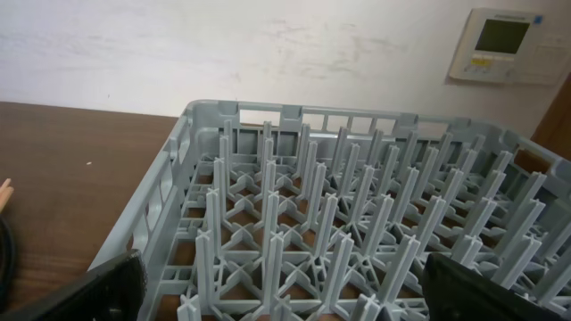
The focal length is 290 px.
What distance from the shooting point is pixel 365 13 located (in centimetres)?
52.9

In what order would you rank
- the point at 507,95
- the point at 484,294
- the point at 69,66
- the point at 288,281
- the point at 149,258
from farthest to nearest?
the point at 507,95
the point at 69,66
the point at 288,281
the point at 149,258
the point at 484,294

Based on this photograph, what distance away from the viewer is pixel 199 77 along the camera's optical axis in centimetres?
58.0

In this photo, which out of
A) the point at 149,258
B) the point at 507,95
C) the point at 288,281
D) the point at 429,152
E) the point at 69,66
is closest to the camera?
the point at 149,258

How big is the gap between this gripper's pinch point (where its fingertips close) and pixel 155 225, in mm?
192

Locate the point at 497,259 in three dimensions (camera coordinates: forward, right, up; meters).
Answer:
(0.320, 0.240, -0.111)

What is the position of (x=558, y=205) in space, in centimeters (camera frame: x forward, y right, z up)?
(36.8, 35.4, -5.9)

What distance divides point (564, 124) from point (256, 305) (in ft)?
2.447

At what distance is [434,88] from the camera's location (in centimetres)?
60.1

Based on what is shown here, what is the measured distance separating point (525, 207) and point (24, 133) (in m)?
0.745

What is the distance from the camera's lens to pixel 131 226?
202 millimetres

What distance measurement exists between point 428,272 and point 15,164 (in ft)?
1.787

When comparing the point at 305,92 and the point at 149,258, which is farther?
the point at 305,92

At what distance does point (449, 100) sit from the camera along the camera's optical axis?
0.615 m

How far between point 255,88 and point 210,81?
9.2cm

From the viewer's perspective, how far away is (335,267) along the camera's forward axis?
236 mm

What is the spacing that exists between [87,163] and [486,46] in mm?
742

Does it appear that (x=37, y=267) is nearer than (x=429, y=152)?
Yes

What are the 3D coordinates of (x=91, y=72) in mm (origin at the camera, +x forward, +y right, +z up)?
(574, -383, 174)

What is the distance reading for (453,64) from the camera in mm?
576

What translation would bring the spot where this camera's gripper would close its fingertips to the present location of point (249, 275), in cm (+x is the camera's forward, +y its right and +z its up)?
(17.7, -3.1, -7.4)

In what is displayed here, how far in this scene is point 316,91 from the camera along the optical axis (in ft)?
1.960

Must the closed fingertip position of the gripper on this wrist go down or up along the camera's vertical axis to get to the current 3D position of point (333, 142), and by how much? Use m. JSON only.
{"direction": "up", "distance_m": 0.062}

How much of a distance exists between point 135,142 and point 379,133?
0.412 metres

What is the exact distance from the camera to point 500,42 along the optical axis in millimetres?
558

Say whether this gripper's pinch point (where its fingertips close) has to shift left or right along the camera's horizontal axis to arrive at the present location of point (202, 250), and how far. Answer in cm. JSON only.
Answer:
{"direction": "left", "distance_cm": 5.8}

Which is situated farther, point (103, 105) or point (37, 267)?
point (103, 105)
